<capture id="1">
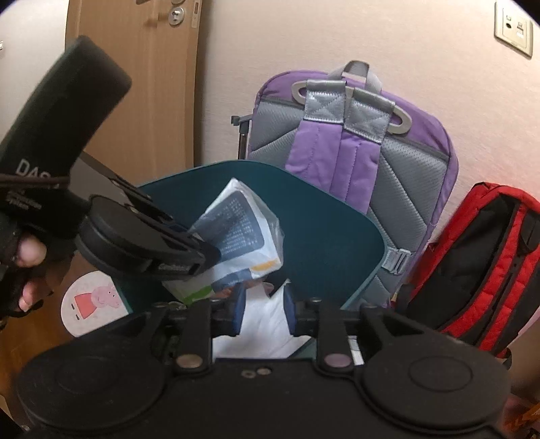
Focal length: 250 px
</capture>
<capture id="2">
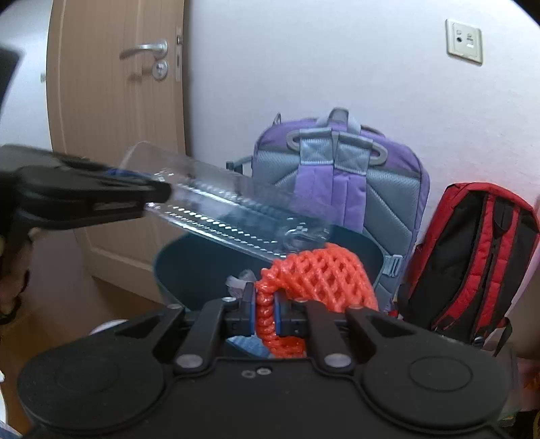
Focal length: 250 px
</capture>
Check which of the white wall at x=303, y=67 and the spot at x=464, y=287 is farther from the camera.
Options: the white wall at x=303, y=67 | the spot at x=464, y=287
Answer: the white wall at x=303, y=67
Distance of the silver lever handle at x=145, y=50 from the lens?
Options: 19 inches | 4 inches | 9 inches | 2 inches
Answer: 19 inches
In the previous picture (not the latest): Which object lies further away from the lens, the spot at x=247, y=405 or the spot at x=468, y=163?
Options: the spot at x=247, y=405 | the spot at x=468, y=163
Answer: the spot at x=468, y=163
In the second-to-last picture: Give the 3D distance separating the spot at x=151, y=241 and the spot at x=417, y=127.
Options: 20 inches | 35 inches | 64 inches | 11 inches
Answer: 11 inches
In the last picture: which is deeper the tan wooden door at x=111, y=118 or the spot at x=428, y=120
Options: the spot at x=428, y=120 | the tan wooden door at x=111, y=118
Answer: the tan wooden door at x=111, y=118
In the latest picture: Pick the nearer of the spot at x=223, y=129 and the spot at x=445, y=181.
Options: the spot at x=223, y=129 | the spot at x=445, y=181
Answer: the spot at x=445, y=181
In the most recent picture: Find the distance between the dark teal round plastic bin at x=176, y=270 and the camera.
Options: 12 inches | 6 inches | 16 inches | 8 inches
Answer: 12 inches
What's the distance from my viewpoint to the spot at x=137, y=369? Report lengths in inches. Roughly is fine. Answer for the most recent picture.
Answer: 2 inches.
